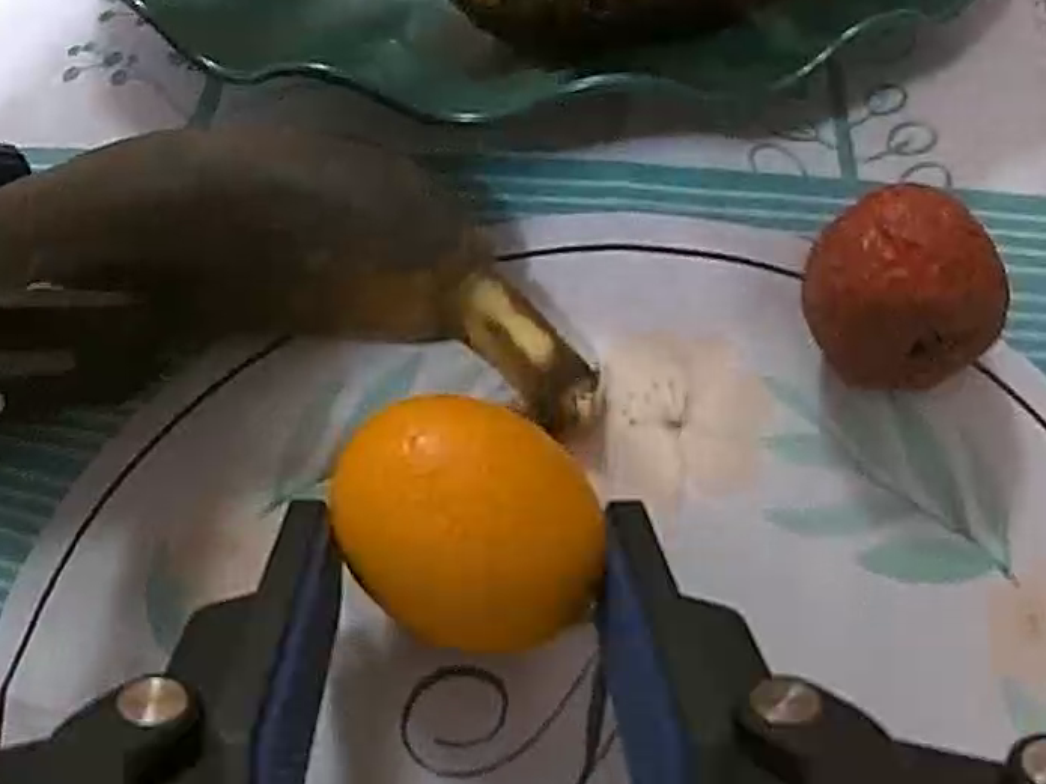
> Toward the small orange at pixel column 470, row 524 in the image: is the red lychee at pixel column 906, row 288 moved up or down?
Down.
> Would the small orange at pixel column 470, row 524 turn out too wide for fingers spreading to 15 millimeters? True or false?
True.
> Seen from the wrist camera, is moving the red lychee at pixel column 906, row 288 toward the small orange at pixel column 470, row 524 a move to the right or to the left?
Left.
